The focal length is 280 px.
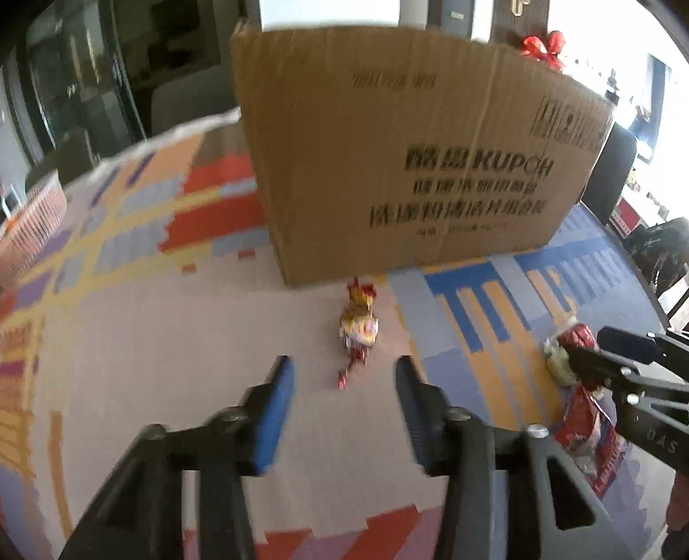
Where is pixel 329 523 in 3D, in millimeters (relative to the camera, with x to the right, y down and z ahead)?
(-7, 118, 94)

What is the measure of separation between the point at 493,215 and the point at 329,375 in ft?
0.460

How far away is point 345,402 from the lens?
5.30 inches

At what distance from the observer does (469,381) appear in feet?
0.455

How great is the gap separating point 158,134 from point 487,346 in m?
0.751

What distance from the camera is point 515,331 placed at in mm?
157

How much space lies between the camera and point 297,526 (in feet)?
0.305

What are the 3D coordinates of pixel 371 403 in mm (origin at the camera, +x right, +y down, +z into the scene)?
(14, 65, 134)

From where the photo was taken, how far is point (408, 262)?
179mm

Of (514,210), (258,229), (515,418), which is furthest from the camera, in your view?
(258,229)

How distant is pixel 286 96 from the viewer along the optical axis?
81 millimetres

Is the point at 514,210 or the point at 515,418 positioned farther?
the point at 514,210

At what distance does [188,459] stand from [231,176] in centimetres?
28.7

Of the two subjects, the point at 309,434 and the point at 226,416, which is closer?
the point at 226,416

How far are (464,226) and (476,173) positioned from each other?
0.041 metres

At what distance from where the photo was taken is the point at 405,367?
105mm

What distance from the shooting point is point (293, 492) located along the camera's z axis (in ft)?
0.343

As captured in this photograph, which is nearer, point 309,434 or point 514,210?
point 309,434

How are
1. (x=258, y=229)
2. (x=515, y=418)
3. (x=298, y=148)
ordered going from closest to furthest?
(x=298, y=148)
(x=515, y=418)
(x=258, y=229)

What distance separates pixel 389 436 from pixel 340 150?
136mm

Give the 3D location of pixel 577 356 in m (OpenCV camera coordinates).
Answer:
(0.148, 0.046, 0.123)

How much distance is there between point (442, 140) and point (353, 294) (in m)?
0.098

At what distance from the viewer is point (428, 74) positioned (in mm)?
81
